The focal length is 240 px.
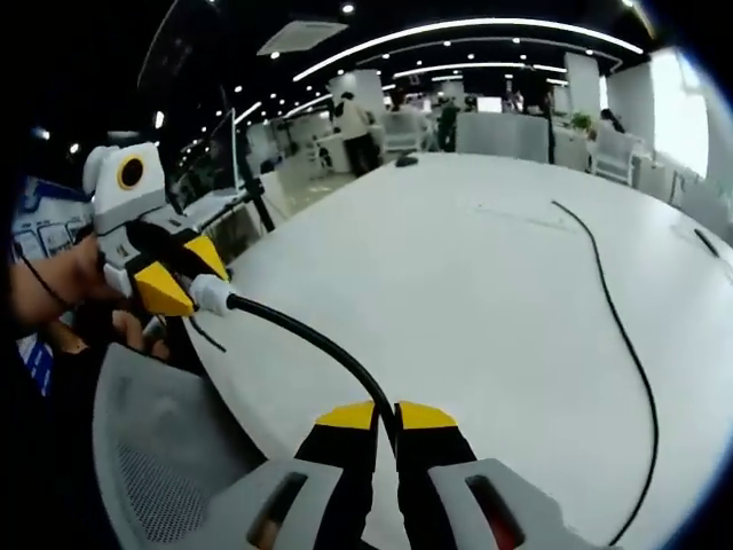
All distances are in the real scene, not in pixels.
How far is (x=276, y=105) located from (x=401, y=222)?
606.5 centimetres

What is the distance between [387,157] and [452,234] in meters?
3.024

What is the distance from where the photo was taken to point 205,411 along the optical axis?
0.235 meters

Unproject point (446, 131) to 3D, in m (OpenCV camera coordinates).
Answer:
(0.762, -1.711, 2.221)

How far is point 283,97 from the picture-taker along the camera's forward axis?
416.7 centimetres

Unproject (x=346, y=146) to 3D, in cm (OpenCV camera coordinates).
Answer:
(-47.1, -212.3, 324.3)

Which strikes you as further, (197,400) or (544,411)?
(197,400)

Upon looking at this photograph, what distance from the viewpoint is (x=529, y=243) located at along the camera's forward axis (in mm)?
363

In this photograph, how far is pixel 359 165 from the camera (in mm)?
3376

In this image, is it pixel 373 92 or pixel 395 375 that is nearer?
pixel 395 375

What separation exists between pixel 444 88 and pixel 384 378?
555.4cm

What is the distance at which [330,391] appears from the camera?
9.60 inches

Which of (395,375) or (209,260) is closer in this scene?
(209,260)

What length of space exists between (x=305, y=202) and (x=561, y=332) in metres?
3.600

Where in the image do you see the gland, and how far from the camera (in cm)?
(211,297), 10.2 cm

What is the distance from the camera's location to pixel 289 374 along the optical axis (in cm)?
27.1

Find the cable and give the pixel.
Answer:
[315, 343]

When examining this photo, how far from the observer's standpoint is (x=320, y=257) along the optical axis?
0.466 meters

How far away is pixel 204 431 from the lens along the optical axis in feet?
0.665
